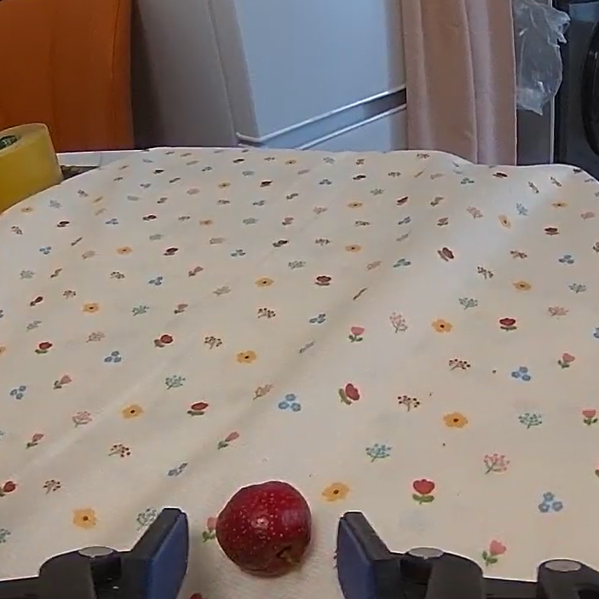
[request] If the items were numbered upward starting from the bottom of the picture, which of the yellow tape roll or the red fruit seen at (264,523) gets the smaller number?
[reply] The red fruit.
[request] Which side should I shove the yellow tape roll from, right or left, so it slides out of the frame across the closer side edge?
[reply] Right.
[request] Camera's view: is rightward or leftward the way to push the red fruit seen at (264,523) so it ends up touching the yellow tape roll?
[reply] Leftward.
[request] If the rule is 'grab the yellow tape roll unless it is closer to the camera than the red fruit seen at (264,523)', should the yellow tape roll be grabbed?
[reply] Yes.
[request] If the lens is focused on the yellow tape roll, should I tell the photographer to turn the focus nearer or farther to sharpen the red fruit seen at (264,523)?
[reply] Nearer.
